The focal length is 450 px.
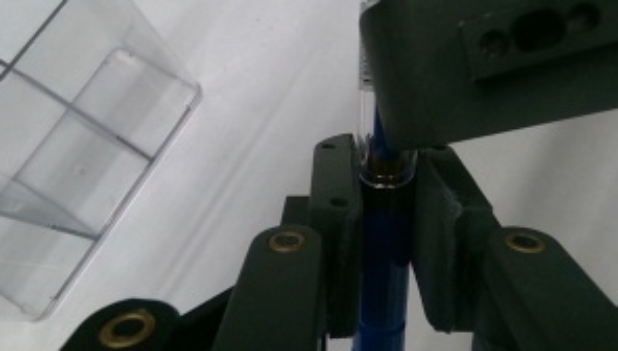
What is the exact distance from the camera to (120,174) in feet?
0.66

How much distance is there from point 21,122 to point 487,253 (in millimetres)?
142

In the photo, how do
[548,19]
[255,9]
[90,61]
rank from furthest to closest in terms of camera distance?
[255,9] → [90,61] → [548,19]

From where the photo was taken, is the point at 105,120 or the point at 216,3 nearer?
the point at 105,120

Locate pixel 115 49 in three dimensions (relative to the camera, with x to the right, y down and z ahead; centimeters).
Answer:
(-6.7, -4.4, 16.4)

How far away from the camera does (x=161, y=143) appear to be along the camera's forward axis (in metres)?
0.22

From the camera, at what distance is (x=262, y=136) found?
211 mm

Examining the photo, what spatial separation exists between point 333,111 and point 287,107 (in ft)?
0.07

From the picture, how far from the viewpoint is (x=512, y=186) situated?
18.5 cm

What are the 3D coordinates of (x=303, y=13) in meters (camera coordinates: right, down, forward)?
(-0.002, -0.081, 0.227)

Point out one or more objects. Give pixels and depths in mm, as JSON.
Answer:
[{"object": "blue pen", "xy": [383, 264], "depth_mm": 101}]

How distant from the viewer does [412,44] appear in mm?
64

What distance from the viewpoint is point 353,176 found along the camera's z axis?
9.5 cm

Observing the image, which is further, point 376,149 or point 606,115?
point 606,115

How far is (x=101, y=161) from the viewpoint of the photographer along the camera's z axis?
0.19m

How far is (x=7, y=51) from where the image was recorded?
0.25 meters

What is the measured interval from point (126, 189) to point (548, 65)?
0.19 meters

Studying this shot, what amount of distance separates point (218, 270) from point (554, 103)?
0.536ft
